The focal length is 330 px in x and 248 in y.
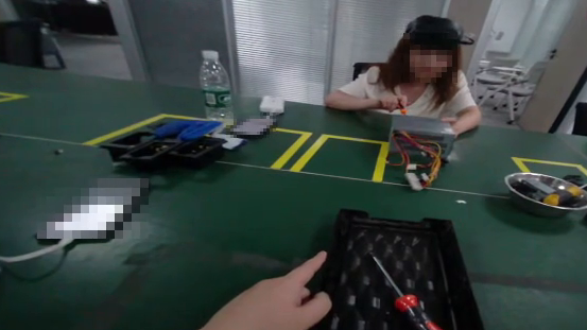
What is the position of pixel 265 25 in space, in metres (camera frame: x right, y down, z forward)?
(-0.215, -1.780, 3.505)

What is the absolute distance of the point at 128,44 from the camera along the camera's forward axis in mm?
4469

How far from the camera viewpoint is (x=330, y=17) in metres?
2.92

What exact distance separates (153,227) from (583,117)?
1778mm

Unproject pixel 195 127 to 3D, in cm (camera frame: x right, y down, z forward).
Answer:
(-20.4, -10.8, 82.5)

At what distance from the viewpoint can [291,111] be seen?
52.78 inches

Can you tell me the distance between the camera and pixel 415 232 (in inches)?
18.92

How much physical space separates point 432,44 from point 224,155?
756 millimetres

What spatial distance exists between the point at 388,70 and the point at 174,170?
846 mm

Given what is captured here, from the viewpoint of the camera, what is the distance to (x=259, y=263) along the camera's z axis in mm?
444

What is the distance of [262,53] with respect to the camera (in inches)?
143.72

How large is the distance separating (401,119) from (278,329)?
721 mm

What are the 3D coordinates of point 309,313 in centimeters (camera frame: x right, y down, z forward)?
(1.6, 18.5, 30.4)

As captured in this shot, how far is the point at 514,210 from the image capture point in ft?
1.79

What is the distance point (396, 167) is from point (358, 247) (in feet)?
1.10

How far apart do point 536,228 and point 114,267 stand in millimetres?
634

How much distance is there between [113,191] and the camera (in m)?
0.64

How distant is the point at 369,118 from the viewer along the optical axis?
3.961 ft
